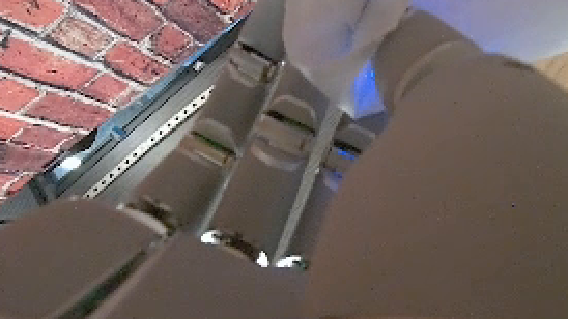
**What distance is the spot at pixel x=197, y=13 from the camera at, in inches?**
approx. 33.4 inches

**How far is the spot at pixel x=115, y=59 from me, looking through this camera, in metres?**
approx. 0.832 metres

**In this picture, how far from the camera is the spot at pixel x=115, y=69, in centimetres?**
approx. 85.5 centimetres

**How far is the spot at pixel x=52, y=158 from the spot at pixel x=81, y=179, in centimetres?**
approx. 121.5 centimetres

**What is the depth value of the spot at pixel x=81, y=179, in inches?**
approx. 83.1 inches

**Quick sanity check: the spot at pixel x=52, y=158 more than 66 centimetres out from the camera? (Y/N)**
Y

